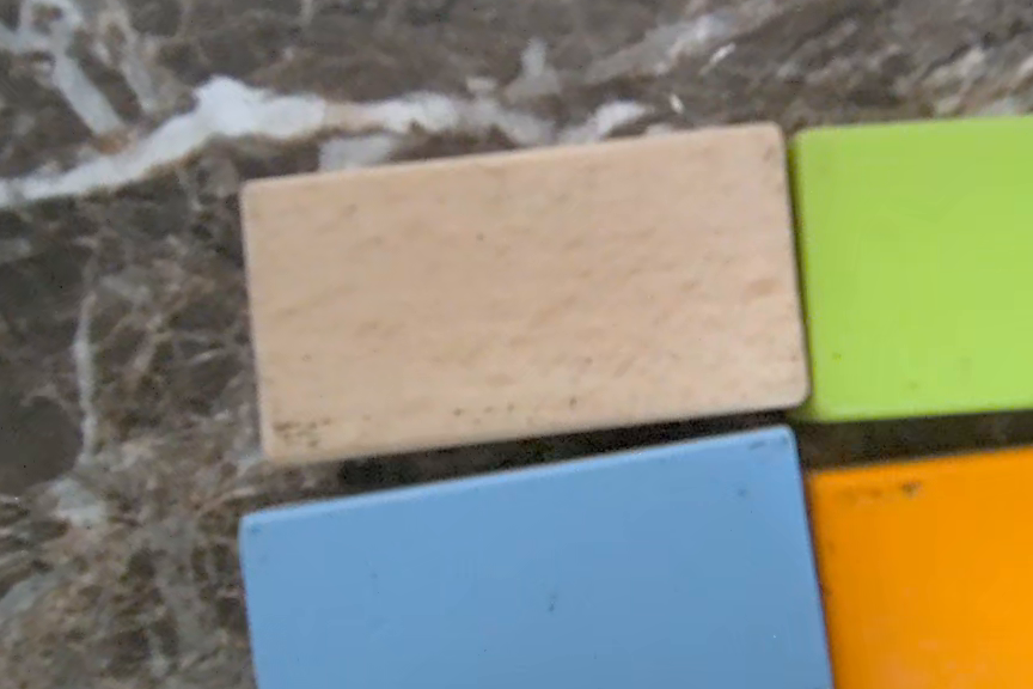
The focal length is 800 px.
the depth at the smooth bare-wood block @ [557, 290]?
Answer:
8.7 cm.
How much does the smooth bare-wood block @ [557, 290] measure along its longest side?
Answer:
5.9 cm.
